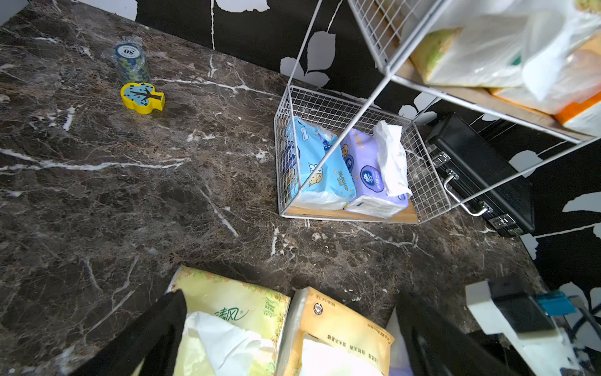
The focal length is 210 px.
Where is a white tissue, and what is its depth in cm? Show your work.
Pixel: (387, 133)
Edges: (386, 122), (397, 195)
Apparent span = sqrt((397 - 386)^2 + (195 - 122)^2) = 74 px
True span: about 12.4 cm
Depth = focal length * true span / apparent span = 210 * 12.4 / 74 = 35.2 cm
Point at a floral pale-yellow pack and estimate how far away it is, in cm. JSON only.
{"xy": [253, 307], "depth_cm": 20.9}
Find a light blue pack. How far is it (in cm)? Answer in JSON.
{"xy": [328, 192], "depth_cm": 30.1}
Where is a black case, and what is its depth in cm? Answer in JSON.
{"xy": [468, 157], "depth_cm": 53.3}
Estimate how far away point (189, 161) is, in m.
0.32
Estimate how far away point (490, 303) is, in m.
0.17
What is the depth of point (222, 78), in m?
0.43
